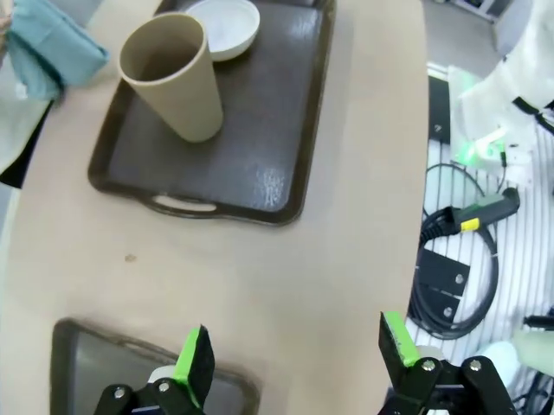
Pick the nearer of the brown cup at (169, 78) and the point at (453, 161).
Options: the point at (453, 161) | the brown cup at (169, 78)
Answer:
the brown cup at (169, 78)
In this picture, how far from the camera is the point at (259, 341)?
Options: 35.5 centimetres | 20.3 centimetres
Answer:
35.5 centimetres
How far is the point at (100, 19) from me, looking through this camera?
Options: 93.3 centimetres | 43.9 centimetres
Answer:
43.9 centimetres
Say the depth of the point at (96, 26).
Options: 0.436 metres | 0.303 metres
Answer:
0.436 metres
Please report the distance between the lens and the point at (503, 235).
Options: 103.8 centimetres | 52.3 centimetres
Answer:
52.3 centimetres
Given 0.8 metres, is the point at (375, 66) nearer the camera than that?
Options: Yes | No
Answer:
Yes
